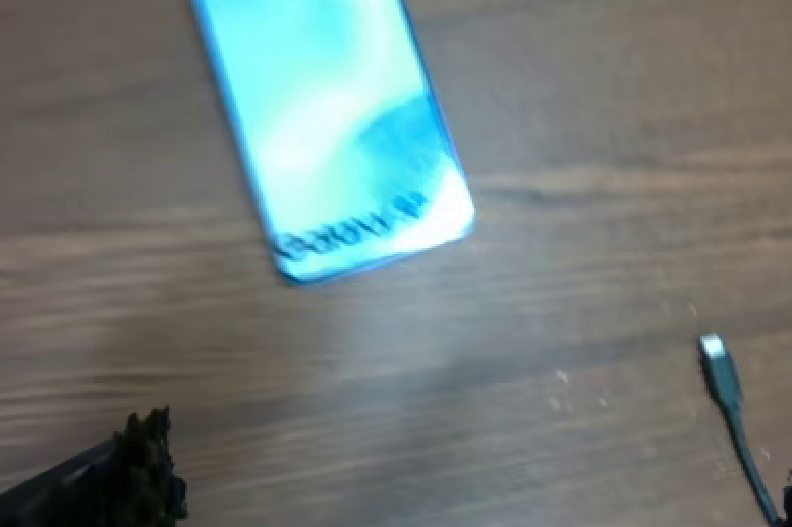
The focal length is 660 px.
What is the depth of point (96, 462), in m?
0.081
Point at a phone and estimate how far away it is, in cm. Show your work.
Pixel: (310, 41)
Edge pixels: (220, 85), (410, 25)
Size in the image = √((410 − 220)² + (85 − 25)²) = 199 px
Real size ≈ 7.4 cm
Distance from the camera = focal length × real size ÷ size in the image = 660 × 7.4 ÷ 199 = 24.5 cm
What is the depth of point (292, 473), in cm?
23.8
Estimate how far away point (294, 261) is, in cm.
23.8
